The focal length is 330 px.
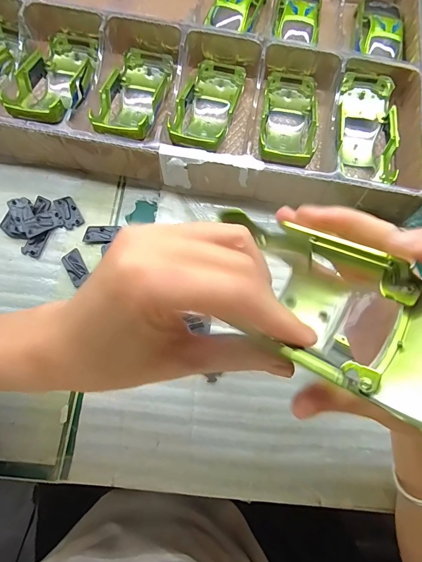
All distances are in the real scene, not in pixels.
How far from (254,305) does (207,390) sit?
0.180 meters

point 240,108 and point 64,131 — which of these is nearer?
point 64,131

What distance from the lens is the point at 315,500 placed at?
0.869ft

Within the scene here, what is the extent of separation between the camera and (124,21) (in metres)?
0.326

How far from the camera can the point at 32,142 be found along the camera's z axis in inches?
11.64

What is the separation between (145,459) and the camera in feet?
0.877

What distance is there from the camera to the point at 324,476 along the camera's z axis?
0.268 m

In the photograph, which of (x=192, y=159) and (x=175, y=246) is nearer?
(x=175, y=246)

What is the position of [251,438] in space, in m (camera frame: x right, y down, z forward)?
(0.033, 0.127, 0.276)

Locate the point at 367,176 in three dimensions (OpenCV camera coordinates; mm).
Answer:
(160, -108, 331)

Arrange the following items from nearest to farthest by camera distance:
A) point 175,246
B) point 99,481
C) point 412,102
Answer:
point 175,246 → point 99,481 → point 412,102

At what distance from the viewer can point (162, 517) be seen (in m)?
0.349

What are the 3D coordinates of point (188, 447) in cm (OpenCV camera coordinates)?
(-1.7, 13.0, 26.7)

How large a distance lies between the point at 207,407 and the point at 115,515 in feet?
0.587

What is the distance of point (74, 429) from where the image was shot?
0.890ft

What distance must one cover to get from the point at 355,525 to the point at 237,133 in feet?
1.636

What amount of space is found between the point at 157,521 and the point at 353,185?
373 mm

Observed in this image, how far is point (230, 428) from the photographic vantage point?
0.276 meters

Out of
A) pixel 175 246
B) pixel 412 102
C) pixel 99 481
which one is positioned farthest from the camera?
pixel 412 102

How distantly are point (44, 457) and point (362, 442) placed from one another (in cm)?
25.3

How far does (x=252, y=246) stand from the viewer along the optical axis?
0.146 meters

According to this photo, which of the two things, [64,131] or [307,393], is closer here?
[307,393]

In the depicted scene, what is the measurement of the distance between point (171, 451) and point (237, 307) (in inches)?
7.77
